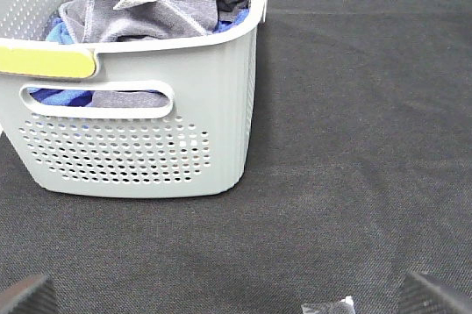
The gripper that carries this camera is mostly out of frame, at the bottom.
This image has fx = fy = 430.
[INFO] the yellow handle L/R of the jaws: left
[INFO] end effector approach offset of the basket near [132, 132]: 10 inches
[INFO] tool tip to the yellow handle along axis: 9 inches
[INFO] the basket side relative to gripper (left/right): left
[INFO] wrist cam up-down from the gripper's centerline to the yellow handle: up: 2 inches
